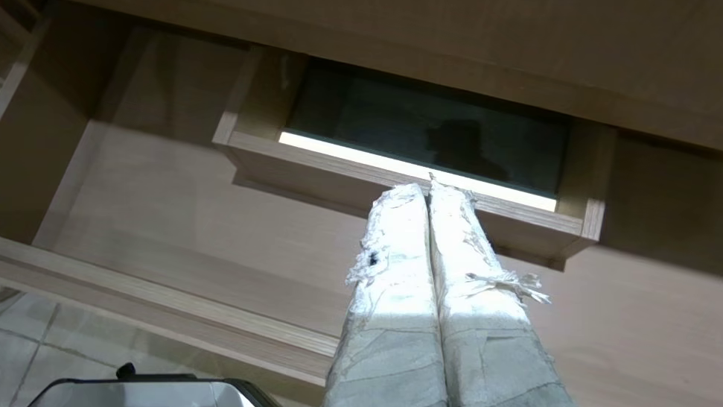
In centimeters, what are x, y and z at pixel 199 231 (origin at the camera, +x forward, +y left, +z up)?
(61.9, 20.8, -3.7)

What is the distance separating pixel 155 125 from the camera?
0.660 m

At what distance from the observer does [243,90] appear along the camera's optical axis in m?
0.558

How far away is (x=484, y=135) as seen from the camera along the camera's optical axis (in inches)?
25.38

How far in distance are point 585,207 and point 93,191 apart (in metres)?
0.619

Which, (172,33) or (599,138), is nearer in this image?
(599,138)

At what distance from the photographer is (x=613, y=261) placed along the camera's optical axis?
0.584 m

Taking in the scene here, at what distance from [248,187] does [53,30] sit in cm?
29.9

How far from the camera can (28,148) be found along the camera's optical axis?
0.606 m

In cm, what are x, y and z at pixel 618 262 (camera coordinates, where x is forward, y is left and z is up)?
(58.3, -32.7, -7.4)

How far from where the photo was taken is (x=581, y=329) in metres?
0.564

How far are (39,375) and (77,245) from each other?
0.354m

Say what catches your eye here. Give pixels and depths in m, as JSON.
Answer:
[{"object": "drawer", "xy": [202, 257], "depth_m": 0.609}]

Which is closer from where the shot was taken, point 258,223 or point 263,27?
point 263,27

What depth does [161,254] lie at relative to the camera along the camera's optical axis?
61.4 centimetres

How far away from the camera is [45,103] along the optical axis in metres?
0.616

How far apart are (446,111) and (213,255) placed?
14.37 inches
